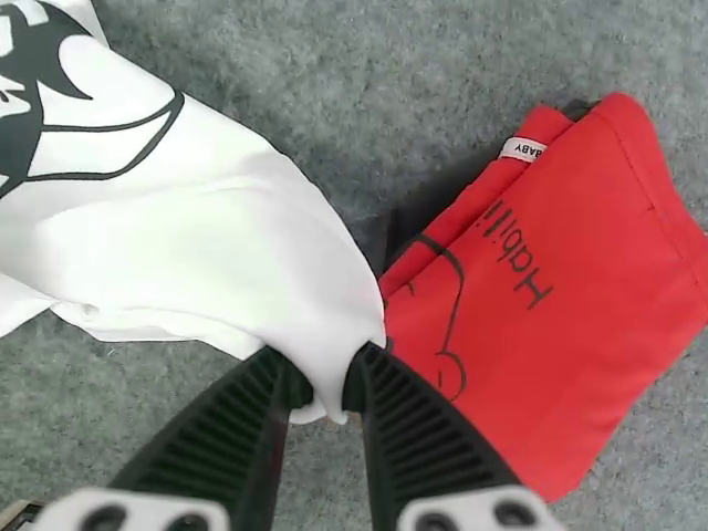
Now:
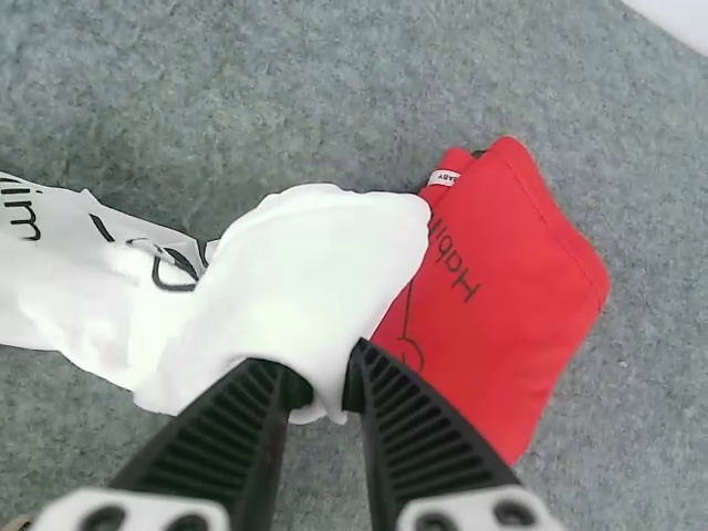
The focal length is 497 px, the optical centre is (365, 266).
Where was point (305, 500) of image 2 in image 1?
[319, 503]
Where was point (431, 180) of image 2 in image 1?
[506, 151]
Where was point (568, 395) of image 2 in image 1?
[643, 408]
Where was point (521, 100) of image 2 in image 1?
[653, 22]
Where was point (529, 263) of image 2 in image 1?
[622, 265]
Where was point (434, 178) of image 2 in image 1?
[509, 149]
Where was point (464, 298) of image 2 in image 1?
[528, 304]
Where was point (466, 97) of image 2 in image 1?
[573, 20]
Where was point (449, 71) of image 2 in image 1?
out of view
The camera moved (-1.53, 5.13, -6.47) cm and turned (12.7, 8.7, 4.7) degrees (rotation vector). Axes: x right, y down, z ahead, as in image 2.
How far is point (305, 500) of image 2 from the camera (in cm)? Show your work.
Same point in image 1: (319, 503)
Lens distortion: small
With the camera's turn undone = (319, 503) rotated by (-12.7, -8.7, -4.7) degrees = (256, 673)
Shift in y = 673 − 500 = 173 px
Pixels from centre = 673 − 266 = 407 px
Depth = (focal length × move down − pixels from centre × move ahead) / shift = (497 × 5.13 − 407 × (-6.47)) / 173 = (2549.61 − (-2633.29)) / 173 = 5182.9 / 173 = 30.0 cm
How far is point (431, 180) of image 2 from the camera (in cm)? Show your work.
Same point in image 1: (506, 151)
Lens distortion: small
With the camera's turn undone = (506, 151) rotated by (-12.7, -8.7, -4.7) degrees = (420, 257)
Shift in y = 257 − 180 = 77 px
Pixels from centre = 257 − 266 = -9 px
Depth = (focal length × move down − pixels from centre × move ahead) / shift = (497 × 5.13 − (-9) × (-6.47)) / 77 = (2549.61 − 58.23) / 77 = 2491.38 / 77 = 32.4 cm
